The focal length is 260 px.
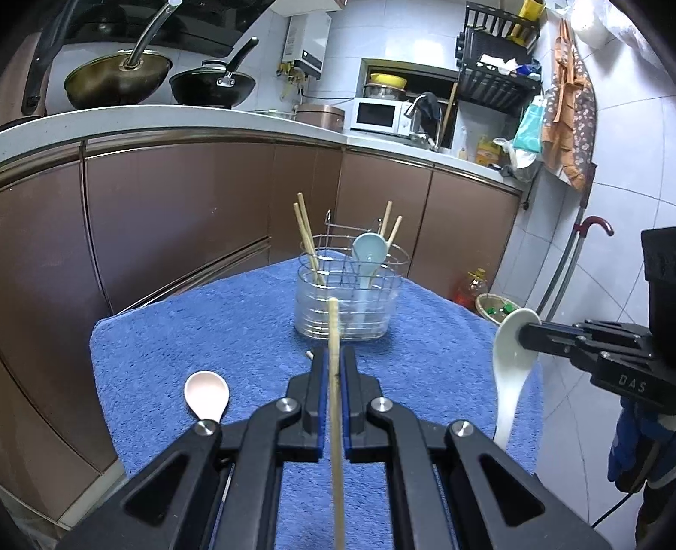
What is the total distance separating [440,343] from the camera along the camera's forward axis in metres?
0.406

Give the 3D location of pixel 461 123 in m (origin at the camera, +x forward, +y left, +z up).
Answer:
(1.373, -0.806, 0.993)

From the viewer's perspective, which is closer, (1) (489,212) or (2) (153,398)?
(2) (153,398)

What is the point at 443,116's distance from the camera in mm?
1389

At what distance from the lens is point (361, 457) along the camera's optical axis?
6.5cm

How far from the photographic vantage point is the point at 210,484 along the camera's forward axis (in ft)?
0.158

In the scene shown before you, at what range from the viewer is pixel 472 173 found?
103.4cm

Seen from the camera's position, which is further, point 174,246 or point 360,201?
point 360,201

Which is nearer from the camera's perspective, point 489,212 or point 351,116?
point 489,212

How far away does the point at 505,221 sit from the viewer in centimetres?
105.2

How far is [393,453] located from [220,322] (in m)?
0.368

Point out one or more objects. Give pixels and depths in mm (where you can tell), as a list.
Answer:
- blue towel (235, 326): 370 mm
- wooden chopstick (336, 407)
- wire utensil holder (349, 296)
- pink spoon (207, 395): 237 mm
- light blue spoon (369, 249): 357 mm

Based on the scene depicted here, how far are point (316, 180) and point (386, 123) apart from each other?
885 mm

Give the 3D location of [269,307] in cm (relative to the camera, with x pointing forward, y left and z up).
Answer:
(42.7, 11.5, -5.4)

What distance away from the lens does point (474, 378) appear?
336 mm

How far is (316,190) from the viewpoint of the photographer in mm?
1083

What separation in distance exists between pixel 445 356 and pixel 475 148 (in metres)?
1.579

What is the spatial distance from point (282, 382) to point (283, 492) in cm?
14.0
